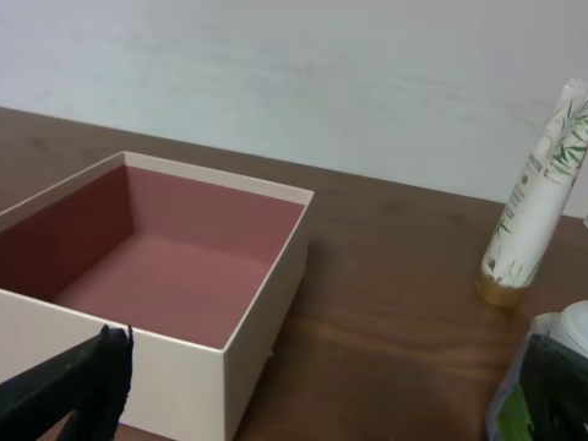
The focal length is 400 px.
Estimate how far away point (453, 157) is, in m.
0.569
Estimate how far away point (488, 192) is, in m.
0.584
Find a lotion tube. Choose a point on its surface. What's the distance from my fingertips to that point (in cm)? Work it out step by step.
Where the fingertips would meet: at (323, 364), depth ≈ 9.5 cm
Lotion tube: at (526, 227), depth ≈ 33.5 cm
Ahead = object depth - fingertip depth = 33.5 - 9.5 = 24.0 cm
Right of the fingertips ≈ 17.1 cm
Down from the fingertips ≈ -2.8 cm
Total distance = sqrt(ahead^2 + right^2 + down^2) = sqrt(24.0^2 + 17.1^2 + (-2.8)^2) = 29.6 cm
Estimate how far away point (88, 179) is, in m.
0.334
